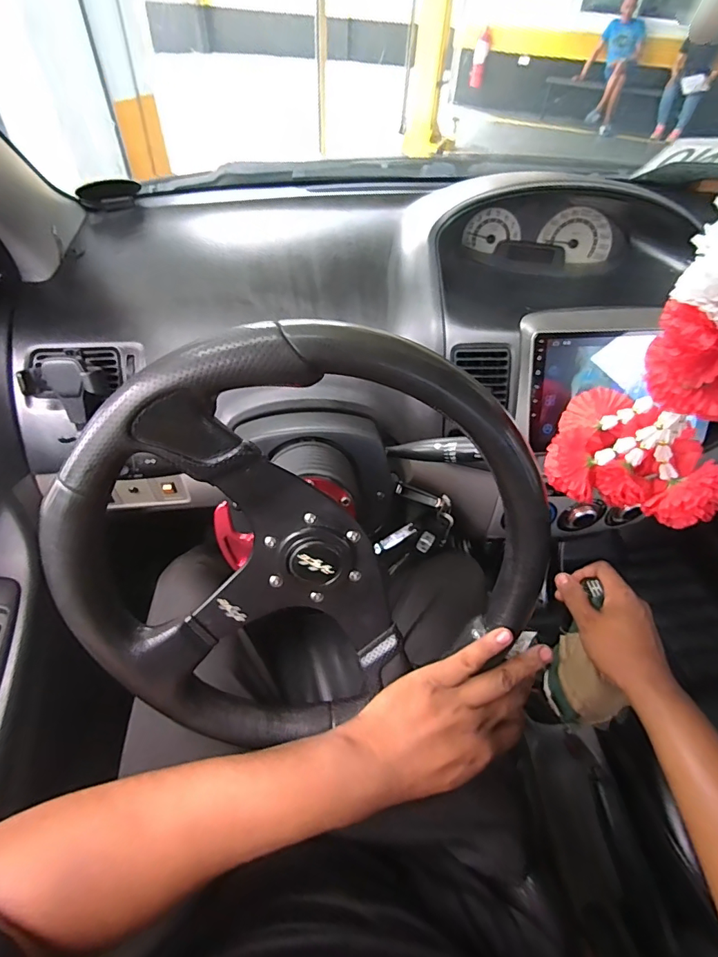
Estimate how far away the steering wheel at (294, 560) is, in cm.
30.9
